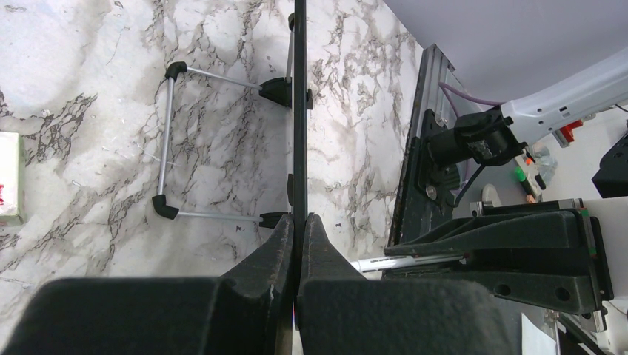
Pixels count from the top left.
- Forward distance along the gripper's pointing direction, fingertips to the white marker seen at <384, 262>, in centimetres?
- 2.7 centimetres or so.
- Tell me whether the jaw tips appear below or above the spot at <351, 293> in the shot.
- The jaw tips appear above the spot at <351, 293> in the shot.
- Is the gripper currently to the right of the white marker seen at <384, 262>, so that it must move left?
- Nope.
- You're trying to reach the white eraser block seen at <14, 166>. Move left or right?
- left
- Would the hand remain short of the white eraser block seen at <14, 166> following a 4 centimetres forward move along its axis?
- Yep.
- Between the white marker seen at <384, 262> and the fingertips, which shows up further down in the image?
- The white marker seen at <384, 262> is further down in the image.
